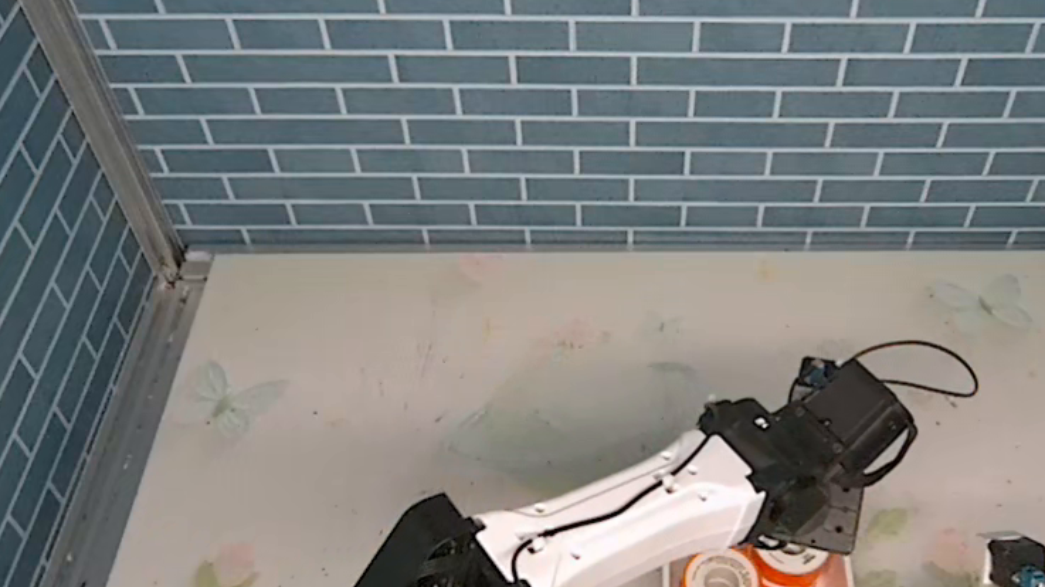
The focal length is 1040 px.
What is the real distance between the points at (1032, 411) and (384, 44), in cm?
77.7
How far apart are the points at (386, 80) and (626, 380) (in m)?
0.405
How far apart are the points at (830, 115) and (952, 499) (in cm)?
42.3
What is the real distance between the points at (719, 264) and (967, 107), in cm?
32.3
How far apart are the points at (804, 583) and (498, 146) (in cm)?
57.1
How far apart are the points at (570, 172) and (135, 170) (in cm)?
48.1
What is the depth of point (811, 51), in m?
1.061
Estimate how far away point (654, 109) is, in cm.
111.6
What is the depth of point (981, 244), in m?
1.275
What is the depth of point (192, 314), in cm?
118.3
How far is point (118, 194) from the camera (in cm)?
117.4
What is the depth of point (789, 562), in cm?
92.6
